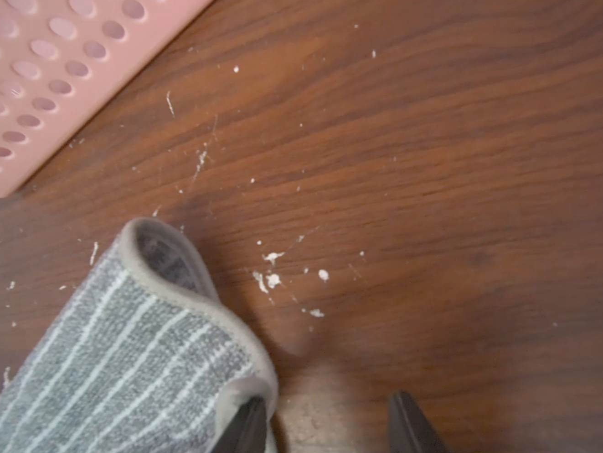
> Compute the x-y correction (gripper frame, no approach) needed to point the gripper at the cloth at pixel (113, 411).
left by 9.5 centimeters, down by 4.6 centimeters
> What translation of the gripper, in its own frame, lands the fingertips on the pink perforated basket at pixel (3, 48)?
left by 14.3 centimeters, up by 9.7 centimeters, forward by 9.8 centimeters
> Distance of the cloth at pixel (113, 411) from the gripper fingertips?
approximately 11.0 centimeters
